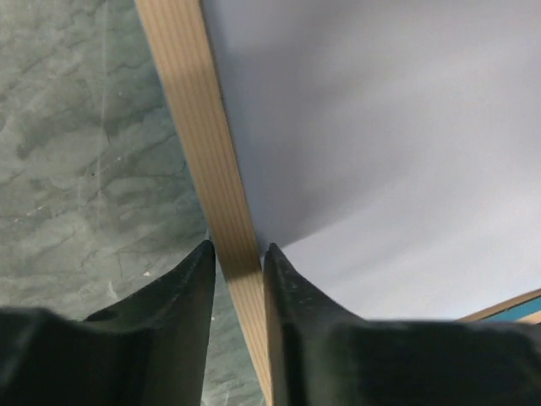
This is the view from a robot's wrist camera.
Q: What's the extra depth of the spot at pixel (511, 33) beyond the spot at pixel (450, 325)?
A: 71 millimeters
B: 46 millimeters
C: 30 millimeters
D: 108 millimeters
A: D
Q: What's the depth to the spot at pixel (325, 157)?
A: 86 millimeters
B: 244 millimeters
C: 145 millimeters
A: C
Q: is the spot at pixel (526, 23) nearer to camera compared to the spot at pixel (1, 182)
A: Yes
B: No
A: B
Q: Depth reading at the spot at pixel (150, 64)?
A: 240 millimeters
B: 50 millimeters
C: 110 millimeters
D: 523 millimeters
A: C
